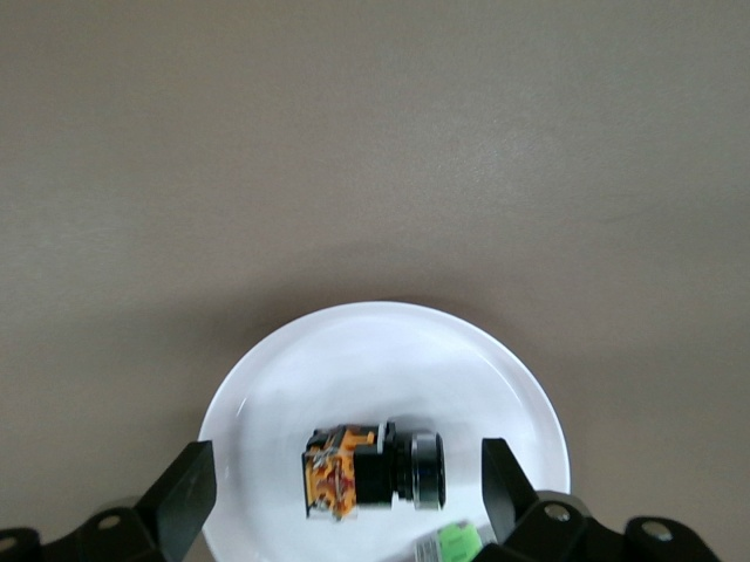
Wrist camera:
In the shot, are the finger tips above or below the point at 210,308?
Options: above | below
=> below
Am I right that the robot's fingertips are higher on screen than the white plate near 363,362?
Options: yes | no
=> no
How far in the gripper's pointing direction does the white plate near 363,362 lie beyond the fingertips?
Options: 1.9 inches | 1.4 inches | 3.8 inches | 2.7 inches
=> 2.7 inches
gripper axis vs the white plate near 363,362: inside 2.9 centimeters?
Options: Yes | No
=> Yes
